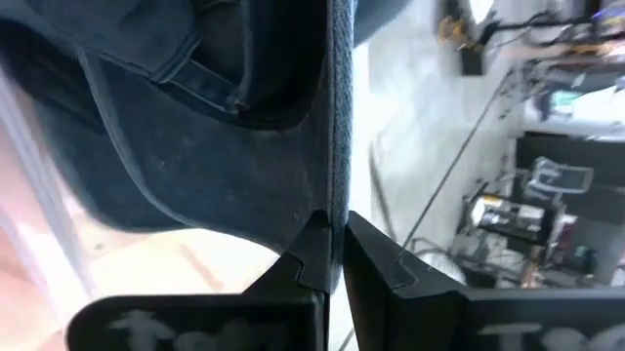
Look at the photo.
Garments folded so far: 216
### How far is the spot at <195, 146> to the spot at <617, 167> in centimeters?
Approximately 538 centimeters.

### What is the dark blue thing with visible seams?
It looks like a piece of denim clothing.

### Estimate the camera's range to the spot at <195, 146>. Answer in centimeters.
Maybe 18 centimeters.

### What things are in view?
Dark blue denim, black gripper fingers, a pale floor, a cable, and blurry clutter.

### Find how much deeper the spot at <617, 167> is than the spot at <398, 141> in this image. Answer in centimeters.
I'd say 154 centimeters.

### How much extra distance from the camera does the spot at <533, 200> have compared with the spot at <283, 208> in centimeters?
Around 364 centimeters, I think.

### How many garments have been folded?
216 garments have been folded so far.

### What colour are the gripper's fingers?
Black.

